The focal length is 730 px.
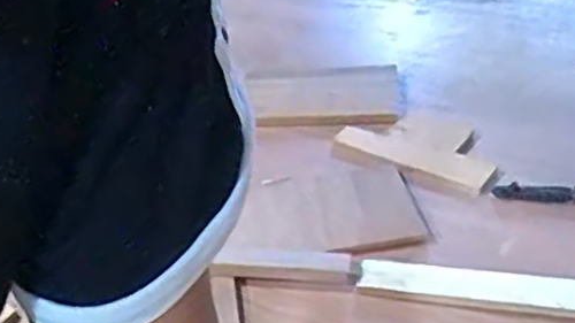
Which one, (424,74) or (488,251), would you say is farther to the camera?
(424,74)

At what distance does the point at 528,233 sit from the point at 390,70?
36.3cm

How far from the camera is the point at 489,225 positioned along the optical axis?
0.80m

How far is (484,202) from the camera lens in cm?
82.9

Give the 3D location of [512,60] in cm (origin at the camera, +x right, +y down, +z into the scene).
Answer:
(32.6, -14.6, 107.2)

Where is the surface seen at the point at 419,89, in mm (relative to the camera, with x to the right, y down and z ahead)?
(187, -103, 1049)

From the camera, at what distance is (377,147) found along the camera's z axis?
917mm

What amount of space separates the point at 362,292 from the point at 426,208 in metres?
0.15

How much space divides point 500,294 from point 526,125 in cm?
30.5

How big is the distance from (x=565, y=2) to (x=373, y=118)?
1.385 feet

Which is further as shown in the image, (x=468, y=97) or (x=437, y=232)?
(x=468, y=97)

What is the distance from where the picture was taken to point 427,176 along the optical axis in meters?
0.87

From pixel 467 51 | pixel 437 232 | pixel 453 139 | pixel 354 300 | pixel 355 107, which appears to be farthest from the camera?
pixel 467 51

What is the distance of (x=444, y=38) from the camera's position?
1.17 meters

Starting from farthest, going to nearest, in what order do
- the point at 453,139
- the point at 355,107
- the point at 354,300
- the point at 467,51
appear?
the point at 467,51, the point at 355,107, the point at 453,139, the point at 354,300

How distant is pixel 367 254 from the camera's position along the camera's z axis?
2.538 feet

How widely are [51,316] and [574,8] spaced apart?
3.578ft

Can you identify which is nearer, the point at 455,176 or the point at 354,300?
the point at 354,300

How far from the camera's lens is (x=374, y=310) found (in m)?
0.71

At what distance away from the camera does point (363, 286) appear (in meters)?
0.74

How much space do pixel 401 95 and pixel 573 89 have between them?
0.23 meters

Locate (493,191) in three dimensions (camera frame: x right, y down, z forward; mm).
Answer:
(235, 34, 839)

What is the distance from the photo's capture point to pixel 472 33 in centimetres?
115.5
